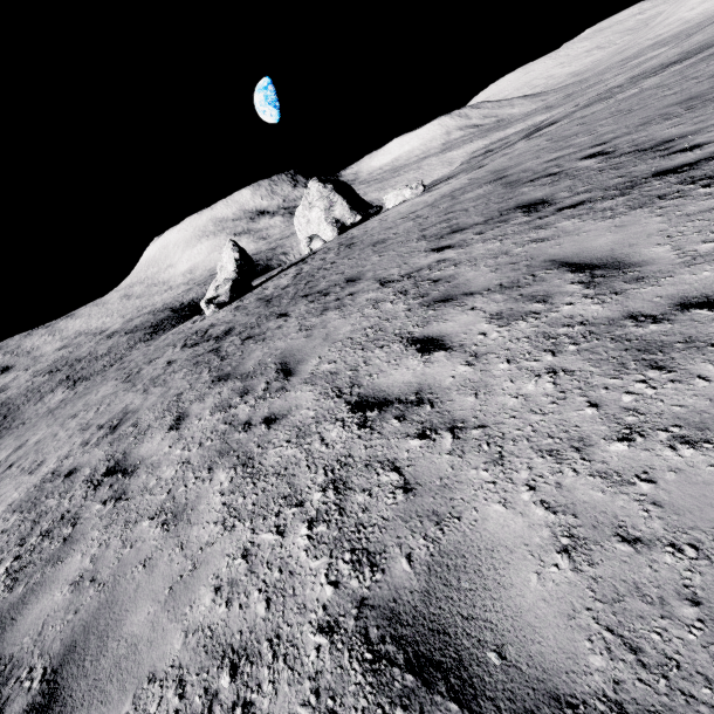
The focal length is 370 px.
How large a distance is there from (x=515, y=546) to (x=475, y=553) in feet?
0.68

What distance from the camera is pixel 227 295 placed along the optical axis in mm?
19264

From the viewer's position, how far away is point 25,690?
8.50ft

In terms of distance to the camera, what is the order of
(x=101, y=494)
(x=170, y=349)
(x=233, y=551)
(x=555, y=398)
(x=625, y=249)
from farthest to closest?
(x=170, y=349) → (x=101, y=494) → (x=625, y=249) → (x=233, y=551) → (x=555, y=398)

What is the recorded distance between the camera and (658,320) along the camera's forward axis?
2836 mm

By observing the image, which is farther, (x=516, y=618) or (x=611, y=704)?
(x=516, y=618)

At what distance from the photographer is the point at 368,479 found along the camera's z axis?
111 inches

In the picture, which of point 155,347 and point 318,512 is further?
point 155,347

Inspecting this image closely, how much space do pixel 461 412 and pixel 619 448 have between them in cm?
109

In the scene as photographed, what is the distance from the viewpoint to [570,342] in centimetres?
309

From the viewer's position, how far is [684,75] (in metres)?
12.8

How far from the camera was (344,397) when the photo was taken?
405 cm

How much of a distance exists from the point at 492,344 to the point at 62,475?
22.7ft

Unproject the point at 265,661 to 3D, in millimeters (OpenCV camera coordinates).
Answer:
(-492, 1638, 1993)

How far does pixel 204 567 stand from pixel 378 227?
54.1 feet

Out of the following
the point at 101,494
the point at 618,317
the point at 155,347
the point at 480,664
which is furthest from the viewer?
the point at 155,347

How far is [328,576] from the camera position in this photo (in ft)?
7.41

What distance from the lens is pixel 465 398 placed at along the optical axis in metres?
3.09

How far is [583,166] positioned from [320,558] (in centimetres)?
963

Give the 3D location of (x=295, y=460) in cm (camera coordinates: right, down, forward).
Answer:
(-57, 96, 347)

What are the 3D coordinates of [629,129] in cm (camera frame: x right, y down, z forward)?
(683, -571, 940)

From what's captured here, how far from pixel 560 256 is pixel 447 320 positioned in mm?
1620

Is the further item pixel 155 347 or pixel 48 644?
pixel 155 347
